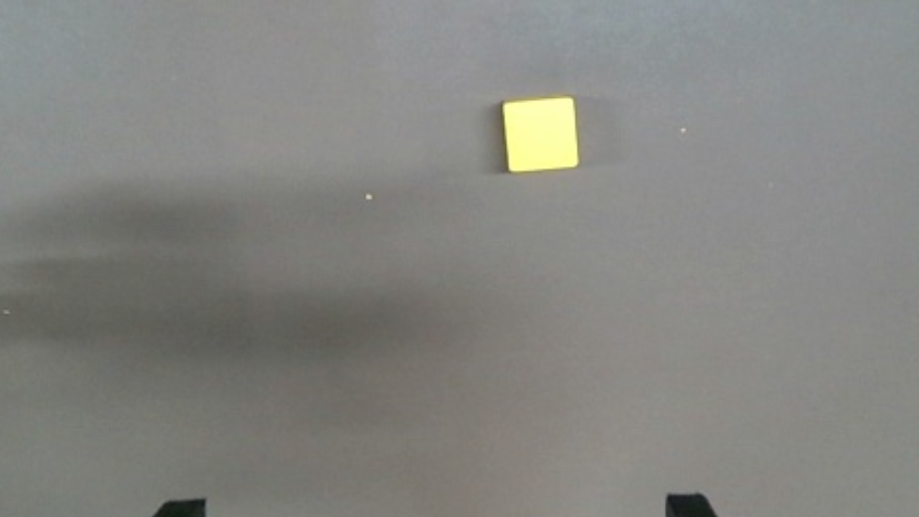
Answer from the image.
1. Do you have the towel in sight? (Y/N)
N
